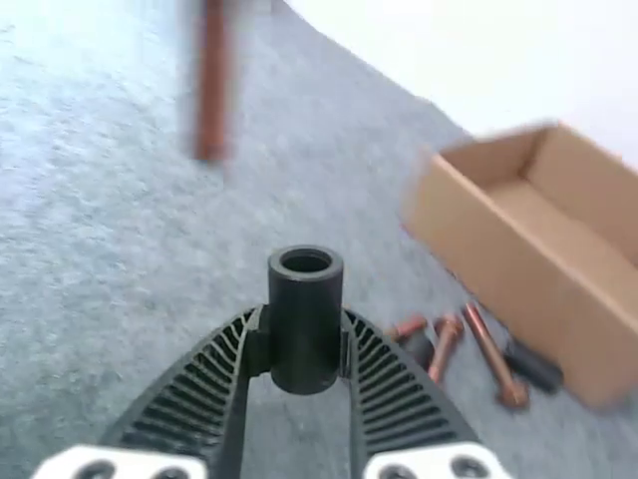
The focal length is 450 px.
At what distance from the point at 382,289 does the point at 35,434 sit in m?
0.21

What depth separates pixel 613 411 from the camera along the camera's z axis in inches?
11.58

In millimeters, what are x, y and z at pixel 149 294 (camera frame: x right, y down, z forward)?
(-108, 33, 270)

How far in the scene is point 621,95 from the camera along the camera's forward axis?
0.40 m

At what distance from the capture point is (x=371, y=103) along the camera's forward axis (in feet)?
1.66

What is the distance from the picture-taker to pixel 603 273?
392mm

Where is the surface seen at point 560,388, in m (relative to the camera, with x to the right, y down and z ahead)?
(0.153, 0.098, 0.297)

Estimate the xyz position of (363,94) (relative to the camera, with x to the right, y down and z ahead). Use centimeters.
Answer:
(4.0, -16.7, 51.6)

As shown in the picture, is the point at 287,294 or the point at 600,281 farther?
the point at 600,281

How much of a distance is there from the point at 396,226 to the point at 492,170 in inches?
4.80

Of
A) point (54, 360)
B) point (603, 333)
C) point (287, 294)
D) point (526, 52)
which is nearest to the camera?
point (287, 294)

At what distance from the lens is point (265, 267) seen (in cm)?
30.6

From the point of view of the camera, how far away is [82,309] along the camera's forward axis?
253 millimetres

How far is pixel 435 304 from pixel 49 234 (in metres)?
0.26

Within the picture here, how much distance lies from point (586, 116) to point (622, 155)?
1.93 inches

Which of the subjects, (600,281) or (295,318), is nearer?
(295,318)

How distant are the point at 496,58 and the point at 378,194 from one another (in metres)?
0.21

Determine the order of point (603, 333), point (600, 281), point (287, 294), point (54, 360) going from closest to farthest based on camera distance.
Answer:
point (287, 294), point (54, 360), point (603, 333), point (600, 281)

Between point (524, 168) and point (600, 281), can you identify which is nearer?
point (600, 281)

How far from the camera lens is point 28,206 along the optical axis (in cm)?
29.4

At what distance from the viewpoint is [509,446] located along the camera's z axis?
0.26 metres

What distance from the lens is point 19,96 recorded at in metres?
0.37

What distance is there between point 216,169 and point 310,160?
0.09m
